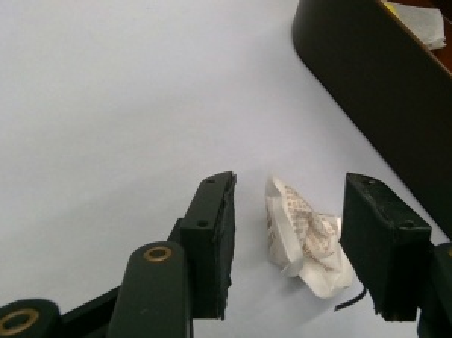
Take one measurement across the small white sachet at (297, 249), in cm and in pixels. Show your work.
True span ≈ 3.1 cm
Opposite edges: (282, 274), (321, 213)
Apparent span = √((321 − 282)² + (274 − 213)²) = 72 px
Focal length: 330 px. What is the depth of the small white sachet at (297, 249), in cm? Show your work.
Depth = focal length × true span / apparent span = 330 × 3.1 / 72 = 14.2 cm
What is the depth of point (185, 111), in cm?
17.6
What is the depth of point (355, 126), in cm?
19.1
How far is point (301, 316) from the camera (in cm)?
14.3
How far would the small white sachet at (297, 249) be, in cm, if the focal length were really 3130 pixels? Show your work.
Depth = focal length × true span / apparent span = 3130 × 3.1 / 72 = 134.8 cm
